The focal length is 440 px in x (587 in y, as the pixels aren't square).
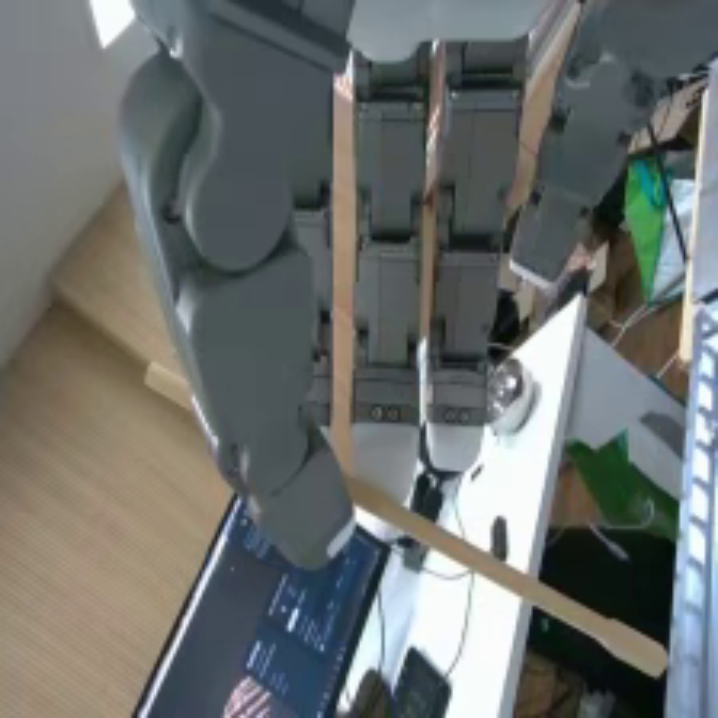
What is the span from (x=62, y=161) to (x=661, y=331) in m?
2.815

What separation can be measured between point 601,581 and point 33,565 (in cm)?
258.3

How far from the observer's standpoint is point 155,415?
2.556 meters

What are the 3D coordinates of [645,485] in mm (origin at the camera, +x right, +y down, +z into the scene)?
(684, 235, 1057)

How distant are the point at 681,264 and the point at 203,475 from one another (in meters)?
2.419

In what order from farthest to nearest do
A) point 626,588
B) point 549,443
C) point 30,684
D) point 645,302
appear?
point 30,684
point 645,302
point 626,588
point 549,443

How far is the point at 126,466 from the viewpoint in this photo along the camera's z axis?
96.30 inches

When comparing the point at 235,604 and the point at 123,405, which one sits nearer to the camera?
the point at 235,604

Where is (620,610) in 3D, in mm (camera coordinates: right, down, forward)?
(454, 338, 770)

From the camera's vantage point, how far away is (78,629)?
7.213 feet

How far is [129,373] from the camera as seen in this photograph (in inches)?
101.26

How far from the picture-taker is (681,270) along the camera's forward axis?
1.555 m

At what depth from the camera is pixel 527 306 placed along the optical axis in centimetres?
249.0

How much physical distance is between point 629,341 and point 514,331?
1.167 metres

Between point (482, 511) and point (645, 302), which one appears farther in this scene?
point (645, 302)

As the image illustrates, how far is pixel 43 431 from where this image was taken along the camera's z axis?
2370 mm

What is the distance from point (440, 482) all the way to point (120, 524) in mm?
2083

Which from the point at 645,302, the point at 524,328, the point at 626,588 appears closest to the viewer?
the point at 626,588

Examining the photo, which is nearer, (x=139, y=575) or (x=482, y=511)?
(x=482, y=511)

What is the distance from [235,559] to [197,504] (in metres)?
1.804

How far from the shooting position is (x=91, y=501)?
2352mm

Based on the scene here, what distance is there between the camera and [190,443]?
8.450 feet

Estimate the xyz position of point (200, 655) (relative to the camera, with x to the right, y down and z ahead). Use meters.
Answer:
(-0.309, 0.425, 0.824)
